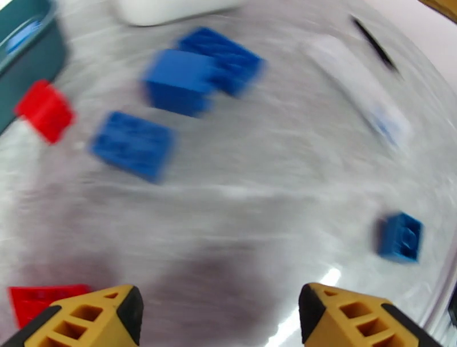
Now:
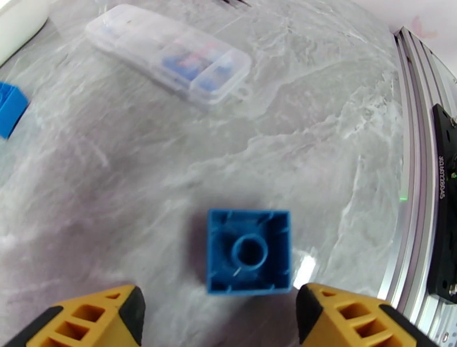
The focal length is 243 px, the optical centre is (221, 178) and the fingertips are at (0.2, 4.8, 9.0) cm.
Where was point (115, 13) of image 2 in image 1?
[330, 44]
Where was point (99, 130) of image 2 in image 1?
[330, 136]
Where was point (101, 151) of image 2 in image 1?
[334, 152]
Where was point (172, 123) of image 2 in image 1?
[369, 151]
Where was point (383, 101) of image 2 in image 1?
out of view
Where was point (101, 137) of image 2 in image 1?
[331, 141]
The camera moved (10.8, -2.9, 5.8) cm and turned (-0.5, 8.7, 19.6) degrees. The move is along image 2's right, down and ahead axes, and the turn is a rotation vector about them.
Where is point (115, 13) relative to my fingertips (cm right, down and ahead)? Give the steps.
Match in image 1: (330, 44)
Lens distortion: too large to triangulate
Estimated depth ~ 13.6 cm
Right of the camera ~ -8.2 cm
Down from the camera ~ -12.7 cm
From the fingertips = (right, down, depth) - fingertips = (-8.2, -12.7, 13.6) - (0.2, 4.8, 9.0) = (-8.4, -17.5, 4.6) cm
Would closing now pinch that exact spot? no
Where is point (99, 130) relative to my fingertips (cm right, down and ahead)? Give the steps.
Match in image 1: (330, 136)
Lens distortion: too large to triangulate
Estimated depth ~ 11.8 cm
Right of the camera ~ -6.7 cm
Down from the camera ~ -2.6 cm
From the fingertips = (right, down, depth) - fingertips = (-6.7, -2.6, 11.8) - (0.2, 4.8, 9.0) = (-6.9, -7.4, 2.8) cm
Would closing now pinch that exact spot? no
